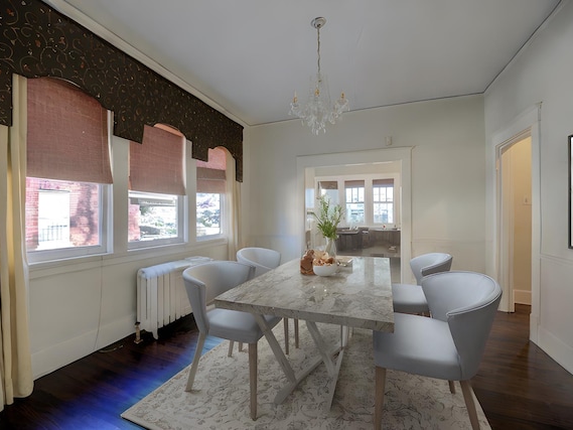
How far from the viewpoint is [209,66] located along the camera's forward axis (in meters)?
2.90

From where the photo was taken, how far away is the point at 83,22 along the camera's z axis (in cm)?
208

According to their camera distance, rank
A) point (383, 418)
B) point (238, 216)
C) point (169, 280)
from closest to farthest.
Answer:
1. point (383, 418)
2. point (169, 280)
3. point (238, 216)

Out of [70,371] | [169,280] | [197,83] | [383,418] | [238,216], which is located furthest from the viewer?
[238,216]

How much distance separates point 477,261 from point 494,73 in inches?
90.1

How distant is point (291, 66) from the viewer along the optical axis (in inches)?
115

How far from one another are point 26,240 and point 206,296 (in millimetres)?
1431

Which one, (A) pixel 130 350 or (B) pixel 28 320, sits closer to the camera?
(B) pixel 28 320

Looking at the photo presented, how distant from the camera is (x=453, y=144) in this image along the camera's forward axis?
3.82 meters

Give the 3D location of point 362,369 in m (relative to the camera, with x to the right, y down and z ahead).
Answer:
(0.58, 1.19, 2.13)

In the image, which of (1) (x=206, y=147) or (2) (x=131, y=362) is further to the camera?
(1) (x=206, y=147)

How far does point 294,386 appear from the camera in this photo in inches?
71.1

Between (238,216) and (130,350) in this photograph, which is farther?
(238,216)

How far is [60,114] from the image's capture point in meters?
2.08

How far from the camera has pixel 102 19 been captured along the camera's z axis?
2.15 m

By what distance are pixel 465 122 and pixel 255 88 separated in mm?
2846

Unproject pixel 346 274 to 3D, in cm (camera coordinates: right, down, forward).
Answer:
(45, 45, 208)

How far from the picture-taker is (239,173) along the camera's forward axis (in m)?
4.46

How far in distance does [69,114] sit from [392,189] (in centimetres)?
673

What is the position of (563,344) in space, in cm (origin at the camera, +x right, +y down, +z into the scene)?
(219, 103, 225)

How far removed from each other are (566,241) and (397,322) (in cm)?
162

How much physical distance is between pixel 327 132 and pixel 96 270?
3590 millimetres

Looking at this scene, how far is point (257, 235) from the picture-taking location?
4.80m
